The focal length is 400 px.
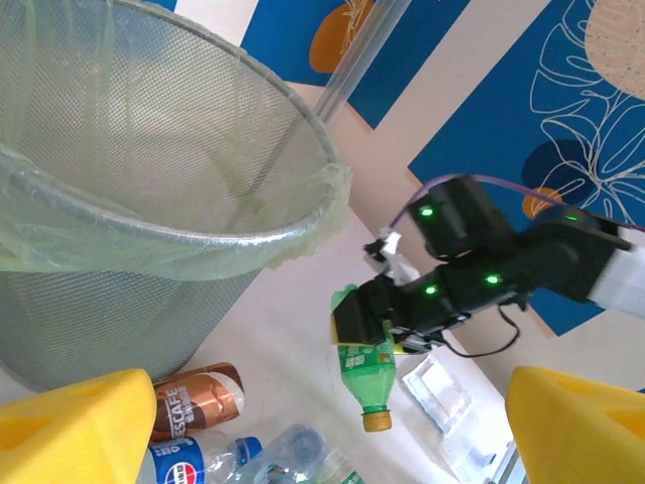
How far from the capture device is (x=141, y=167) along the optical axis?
0.43 meters

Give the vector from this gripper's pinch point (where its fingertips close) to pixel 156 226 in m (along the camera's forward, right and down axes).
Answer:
(0.098, -0.082, -0.042)

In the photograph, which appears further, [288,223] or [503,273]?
[503,273]

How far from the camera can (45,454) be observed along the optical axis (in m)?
0.06

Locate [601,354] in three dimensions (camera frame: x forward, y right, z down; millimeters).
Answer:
(641, 454, 185)

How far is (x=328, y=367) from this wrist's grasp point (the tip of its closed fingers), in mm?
473

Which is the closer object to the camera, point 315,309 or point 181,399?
point 181,399

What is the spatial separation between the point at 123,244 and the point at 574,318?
27.80 inches

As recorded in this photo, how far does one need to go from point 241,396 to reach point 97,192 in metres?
0.27

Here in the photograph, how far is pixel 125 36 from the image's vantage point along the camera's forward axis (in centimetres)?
33.7

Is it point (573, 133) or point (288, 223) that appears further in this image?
point (573, 133)

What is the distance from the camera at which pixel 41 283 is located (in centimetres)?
23.6

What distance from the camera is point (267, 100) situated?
1.246ft

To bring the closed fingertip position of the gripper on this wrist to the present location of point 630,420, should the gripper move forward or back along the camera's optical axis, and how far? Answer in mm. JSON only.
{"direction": "back", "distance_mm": 24}

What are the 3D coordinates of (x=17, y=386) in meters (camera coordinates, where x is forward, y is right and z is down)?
(0.354, -0.276, 0.131)

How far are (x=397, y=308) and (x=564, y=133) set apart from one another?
45.0cm

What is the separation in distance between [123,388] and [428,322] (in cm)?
33.2

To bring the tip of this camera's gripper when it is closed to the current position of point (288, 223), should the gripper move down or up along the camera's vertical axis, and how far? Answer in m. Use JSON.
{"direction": "up", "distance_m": 0.046}

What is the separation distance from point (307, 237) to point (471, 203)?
13.6cm

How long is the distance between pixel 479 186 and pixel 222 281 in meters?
0.21

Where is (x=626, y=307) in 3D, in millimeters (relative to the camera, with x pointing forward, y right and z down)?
(292, 226, 49)

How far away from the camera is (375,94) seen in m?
0.82

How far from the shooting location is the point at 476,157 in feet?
2.35

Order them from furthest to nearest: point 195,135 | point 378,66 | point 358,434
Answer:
point 378,66 → point 358,434 → point 195,135

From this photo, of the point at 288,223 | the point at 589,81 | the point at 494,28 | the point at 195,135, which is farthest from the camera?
the point at 494,28

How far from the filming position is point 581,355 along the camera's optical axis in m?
0.66

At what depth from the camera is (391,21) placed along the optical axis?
760 millimetres
